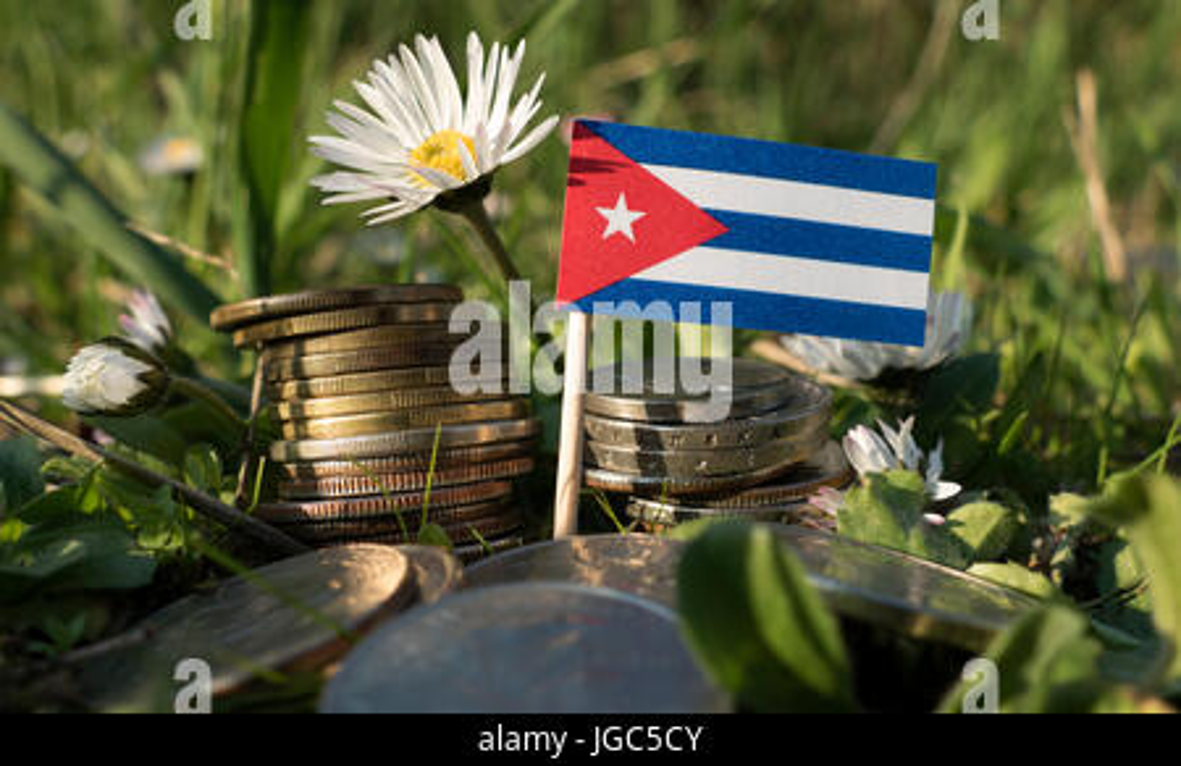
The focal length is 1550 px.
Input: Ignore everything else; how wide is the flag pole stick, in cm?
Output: 0.2
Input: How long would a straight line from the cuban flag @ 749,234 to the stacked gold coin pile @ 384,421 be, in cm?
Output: 3.6
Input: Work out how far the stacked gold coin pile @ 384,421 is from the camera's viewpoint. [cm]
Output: 13.7
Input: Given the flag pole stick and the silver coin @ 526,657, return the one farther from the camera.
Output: flag pole stick
